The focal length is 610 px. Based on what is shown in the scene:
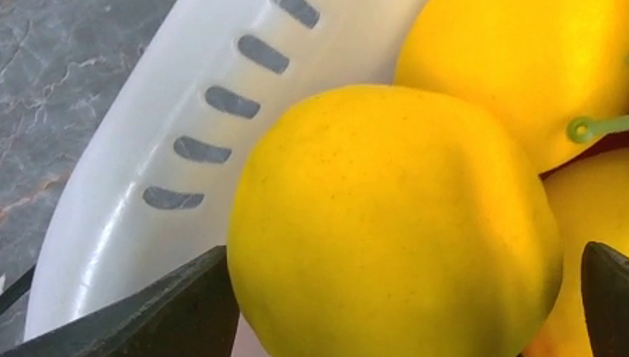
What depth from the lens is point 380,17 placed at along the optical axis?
15.0cm

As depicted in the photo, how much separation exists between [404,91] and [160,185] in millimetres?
52

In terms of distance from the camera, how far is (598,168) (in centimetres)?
15.7

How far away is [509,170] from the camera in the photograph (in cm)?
11.8

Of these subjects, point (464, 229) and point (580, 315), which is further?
point (580, 315)

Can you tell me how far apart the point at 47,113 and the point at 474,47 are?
0.220m

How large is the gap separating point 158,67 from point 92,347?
0.180 feet

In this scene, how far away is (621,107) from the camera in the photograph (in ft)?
0.468

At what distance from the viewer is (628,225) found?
0.471 ft

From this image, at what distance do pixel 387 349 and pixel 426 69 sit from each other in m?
0.081

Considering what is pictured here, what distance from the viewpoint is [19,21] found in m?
0.305

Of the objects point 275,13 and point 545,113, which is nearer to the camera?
point 275,13

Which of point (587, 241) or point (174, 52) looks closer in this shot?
point (174, 52)

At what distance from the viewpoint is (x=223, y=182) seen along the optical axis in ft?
0.467

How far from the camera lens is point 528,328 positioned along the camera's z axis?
0.392 ft

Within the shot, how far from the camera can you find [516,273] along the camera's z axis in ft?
0.374

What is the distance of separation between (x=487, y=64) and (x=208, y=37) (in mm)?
69

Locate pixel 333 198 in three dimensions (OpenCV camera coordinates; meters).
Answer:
(0.004, 0.003, 0.109)

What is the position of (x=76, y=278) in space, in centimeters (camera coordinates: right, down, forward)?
(-4.6, 2.0, 12.9)

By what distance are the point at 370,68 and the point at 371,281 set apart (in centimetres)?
7.4

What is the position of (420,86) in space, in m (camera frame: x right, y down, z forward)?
(0.029, -0.025, 0.164)
